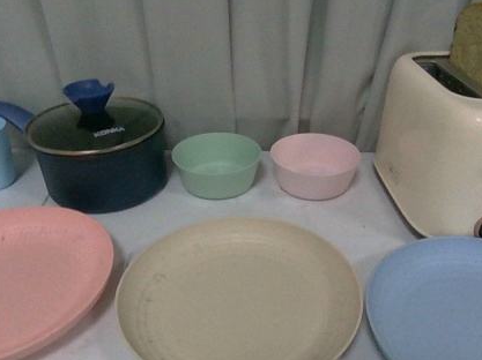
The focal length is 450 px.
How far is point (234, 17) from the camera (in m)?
0.571
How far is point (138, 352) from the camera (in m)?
0.371
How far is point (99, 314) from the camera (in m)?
0.423
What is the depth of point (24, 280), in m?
0.457
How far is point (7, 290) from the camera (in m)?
0.428
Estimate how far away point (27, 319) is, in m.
0.426
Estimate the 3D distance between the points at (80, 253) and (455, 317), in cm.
39.3
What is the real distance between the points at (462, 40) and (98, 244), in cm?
47.9
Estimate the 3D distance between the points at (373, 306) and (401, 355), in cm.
5.3
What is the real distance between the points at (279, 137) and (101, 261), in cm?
32.7
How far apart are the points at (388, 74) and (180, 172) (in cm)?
30.0
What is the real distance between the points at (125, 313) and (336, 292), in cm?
20.2
